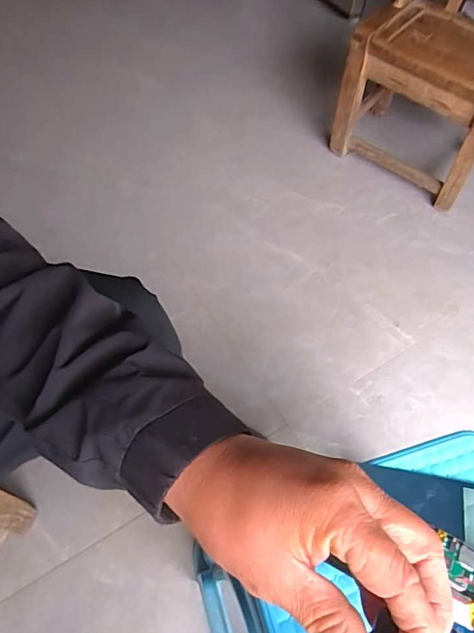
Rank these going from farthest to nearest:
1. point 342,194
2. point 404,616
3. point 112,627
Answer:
point 342,194 → point 112,627 → point 404,616

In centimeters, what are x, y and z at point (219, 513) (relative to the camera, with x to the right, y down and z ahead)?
(-0.7, 9.5, 21.6)

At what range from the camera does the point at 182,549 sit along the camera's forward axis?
2.579ft

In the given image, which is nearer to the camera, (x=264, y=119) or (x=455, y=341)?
(x=455, y=341)

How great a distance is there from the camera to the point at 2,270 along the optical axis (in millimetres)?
320

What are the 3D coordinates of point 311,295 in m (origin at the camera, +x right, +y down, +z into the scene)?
(0.182, -0.047, 1.079)

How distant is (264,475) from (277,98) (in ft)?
4.770

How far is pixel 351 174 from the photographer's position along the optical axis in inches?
51.24

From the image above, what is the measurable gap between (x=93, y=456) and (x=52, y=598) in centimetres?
65.0

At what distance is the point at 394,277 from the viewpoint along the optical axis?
1.108 m

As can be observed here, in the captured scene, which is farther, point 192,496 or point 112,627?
point 112,627

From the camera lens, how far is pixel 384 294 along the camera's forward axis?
3.525ft

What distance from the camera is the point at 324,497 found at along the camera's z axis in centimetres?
20.0

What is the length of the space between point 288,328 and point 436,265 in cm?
42.8

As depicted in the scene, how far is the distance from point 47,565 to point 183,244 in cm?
72.3

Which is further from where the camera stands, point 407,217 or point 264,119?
point 264,119

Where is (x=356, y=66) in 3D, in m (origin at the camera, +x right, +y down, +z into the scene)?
(0.295, -0.594, 1.122)

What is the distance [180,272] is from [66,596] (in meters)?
0.669

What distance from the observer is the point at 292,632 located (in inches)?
13.25

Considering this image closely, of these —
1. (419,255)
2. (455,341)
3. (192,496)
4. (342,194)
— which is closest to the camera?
(192,496)

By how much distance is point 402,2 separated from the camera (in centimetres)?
111.4

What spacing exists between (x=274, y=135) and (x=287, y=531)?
137.4 centimetres

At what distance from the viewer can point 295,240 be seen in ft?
3.891
